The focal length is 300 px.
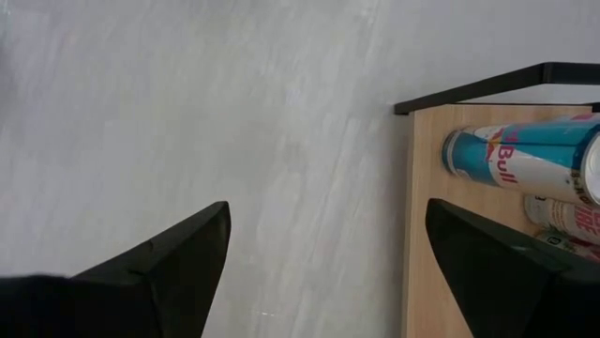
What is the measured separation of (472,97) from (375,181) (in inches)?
5.81

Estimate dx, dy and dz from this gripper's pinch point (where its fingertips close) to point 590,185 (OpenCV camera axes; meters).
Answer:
(0.153, -0.010, 0.060)

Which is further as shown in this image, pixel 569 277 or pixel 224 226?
pixel 224 226

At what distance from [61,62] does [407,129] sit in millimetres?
354

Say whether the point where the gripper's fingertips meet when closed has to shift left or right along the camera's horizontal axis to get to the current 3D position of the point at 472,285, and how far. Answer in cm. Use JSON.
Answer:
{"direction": "right", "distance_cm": 3.7}

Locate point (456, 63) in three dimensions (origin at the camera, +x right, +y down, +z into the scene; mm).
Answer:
(176, -118, 337)

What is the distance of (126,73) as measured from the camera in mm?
295

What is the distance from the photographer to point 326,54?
1.043 ft

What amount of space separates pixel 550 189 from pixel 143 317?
231 mm

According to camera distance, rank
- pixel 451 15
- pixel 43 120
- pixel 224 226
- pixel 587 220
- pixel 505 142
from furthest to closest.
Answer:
pixel 451 15
pixel 43 120
pixel 587 220
pixel 505 142
pixel 224 226

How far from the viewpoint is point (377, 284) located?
1.149 feet

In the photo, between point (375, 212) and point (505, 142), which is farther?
point (375, 212)

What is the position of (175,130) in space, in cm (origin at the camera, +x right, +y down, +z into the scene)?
(-12.3, -3.9, 30.6)

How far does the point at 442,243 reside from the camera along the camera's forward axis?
0.095m

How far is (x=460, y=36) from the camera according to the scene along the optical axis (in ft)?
1.098

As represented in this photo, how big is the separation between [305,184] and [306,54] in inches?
5.32

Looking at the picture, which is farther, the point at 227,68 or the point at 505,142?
the point at 227,68

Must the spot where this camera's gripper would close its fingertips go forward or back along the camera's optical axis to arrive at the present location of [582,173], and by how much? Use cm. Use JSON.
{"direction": "forward", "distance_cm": 6.0}

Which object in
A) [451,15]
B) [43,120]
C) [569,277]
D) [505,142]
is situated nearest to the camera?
[569,277]

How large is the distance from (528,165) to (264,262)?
252 millimetres

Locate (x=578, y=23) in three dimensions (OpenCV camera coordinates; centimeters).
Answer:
(32.7, -16.9, 35.2)

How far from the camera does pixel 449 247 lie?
0.091m

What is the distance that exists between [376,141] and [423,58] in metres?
0.104

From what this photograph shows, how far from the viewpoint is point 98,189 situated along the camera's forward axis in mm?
302

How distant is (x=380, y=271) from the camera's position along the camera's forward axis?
0.349 m

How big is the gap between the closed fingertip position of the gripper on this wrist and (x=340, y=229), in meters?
0.237

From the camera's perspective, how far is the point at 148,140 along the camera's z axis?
304 mm
